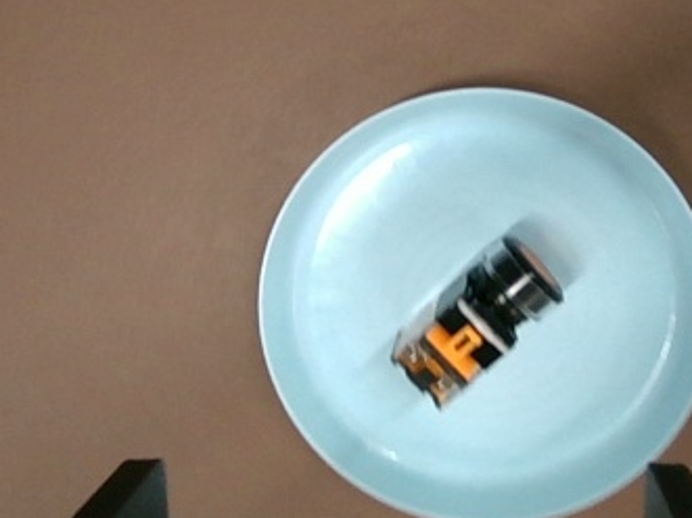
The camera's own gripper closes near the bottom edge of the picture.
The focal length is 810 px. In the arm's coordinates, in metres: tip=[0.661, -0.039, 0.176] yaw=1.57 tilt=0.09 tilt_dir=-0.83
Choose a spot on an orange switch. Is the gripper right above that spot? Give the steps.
Orange switch: pixel (479, 320)
Going straight down, the gripper lands at: (456, 308)
Offset right in the picture ≈ 0.009 m
Offset up in the picture ≈ -0.004 m
Picture right, in the arm's axes = (cos(yaw), sin(yaw)) = (cos(1.57), sin(1.57)) = (0.001, 1.000)
Picture up, in the arm's axes = (-sin(yaw), cos(yaw)) = (-1.000, 0.001)
Move = offset right × picture right + offset up × picture up = 0.009 × (0.001, 1.000) + (-0.004) × (-1.000, 0.001) = (0.004, 0.009) m
New position = tip + move = (0.661, -0.039) + (0.004, 0.009) = (0.665, -0.030) m
Distance to move = √(0.004² + 0.009²) = 0.010 m
Lined up (within 0.02 m)? 0.010 < 0.02, so yes
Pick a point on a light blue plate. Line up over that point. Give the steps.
Light blue plate: pixel (371, 232)
Going straight down, the gripper lands at: (456, 308)
Offset right in the picture ≈ -0.036 m
Offset up in the picture ≈ 0.024 m
Picture right, in the arm's axes = (cos(yaw), sin(yaw)) = (cos(1.57), sin(1.57)) = (0.001, 1.000)
Picture up, in the arm's axes = (-sin(yaw), cos(yaw)) = (-1.000, 0.001)
Move = offset right × picture right + offset up × picture up = -0.036 × (0.001, 1.000) + 0.024 × (-1.000, 0.001) = (-0.024, -0.036) m
New position = tip + move = (0.661, -0.039) + (-0.024, -0.036) = (0.637, -0.075) m
Distance to move = √((-0.024)² + (-0.036)²) = 0.043 m
Already lined up (within 0.02 m)? 0.043 ≥ 0.02, so no
